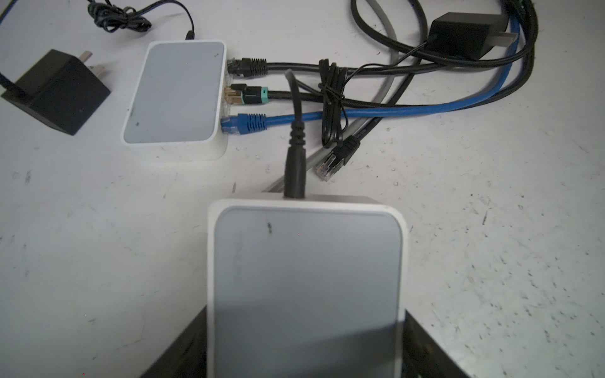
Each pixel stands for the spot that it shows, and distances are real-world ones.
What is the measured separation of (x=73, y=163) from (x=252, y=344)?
20.3cm

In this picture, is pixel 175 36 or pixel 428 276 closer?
pixel 428 276

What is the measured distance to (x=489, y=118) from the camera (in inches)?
7.61

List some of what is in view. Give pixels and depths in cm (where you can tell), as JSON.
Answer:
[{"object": "loose plug", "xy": [327, 166], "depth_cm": 16.0}, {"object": "bundled cord", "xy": [332, 104]}, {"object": "blue cable", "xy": [249, 124]}, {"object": "table switch", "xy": [173, 95], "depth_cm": 16.8}, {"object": "held switch", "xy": [306, 281], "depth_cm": 6.8}, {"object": "barrel plug", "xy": [294, 163]}]

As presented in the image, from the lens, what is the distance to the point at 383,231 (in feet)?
0.226

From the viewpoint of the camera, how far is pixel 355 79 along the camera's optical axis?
0.681 feet

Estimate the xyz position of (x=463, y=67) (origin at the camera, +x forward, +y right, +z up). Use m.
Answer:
(0.202, 0.155, 0.104)

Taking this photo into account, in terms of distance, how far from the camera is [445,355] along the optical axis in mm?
63

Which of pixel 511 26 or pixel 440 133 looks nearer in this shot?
pixel 440 133

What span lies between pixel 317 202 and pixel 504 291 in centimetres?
15.9

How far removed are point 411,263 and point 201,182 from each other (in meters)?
0.162

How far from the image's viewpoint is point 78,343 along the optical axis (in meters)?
0.125

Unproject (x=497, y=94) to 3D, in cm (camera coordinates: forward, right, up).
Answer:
(19.8, 18.3, 7.8)

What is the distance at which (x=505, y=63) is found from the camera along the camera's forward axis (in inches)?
8.00

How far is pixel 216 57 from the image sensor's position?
0.183 m

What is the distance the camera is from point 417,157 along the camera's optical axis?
176mm

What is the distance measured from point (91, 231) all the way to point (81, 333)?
0.059 m

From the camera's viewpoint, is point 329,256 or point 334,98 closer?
point 329,256
